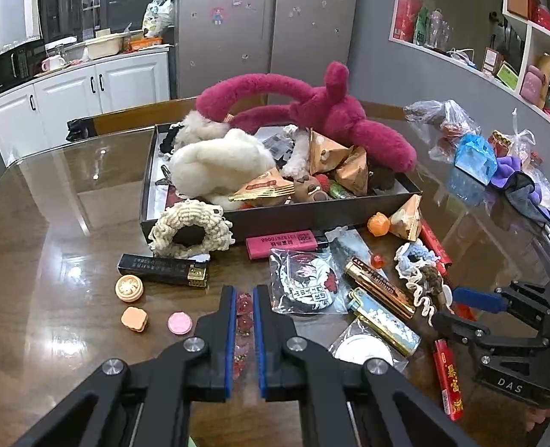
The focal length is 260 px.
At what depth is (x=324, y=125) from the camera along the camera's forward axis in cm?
30.9

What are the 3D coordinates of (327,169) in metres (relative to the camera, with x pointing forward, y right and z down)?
(0.298, 0.062, -0.062)

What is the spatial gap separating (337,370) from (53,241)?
300mm

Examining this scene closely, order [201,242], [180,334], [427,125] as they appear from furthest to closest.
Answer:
[427,125] > [201,242] > [180,334]

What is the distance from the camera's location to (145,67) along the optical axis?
1.209 meters

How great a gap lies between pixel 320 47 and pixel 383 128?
46.51 inches

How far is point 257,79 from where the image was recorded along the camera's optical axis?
0.276m

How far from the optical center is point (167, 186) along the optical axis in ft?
0.938

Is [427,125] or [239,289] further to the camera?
[427,125]

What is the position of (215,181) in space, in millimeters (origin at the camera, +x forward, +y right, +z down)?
(238, -55, -39)

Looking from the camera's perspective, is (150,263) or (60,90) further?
(60,90)

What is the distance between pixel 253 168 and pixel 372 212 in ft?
0.453

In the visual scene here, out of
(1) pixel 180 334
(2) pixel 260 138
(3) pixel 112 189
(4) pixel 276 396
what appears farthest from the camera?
(2) pixel 260 138

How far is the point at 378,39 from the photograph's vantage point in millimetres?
1038

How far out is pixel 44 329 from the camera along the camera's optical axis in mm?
146

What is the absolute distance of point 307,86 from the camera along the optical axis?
29.1 centimetres

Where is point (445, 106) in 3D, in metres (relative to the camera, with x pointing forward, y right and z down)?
(0.650, 0.558, -0.367)

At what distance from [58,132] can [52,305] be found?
1679mm

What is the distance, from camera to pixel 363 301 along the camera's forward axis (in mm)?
206

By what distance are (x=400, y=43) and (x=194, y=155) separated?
1272 mm

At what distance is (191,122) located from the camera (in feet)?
0.888

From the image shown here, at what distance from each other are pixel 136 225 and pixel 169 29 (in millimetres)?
1662

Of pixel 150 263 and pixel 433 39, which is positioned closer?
pixel 150 263
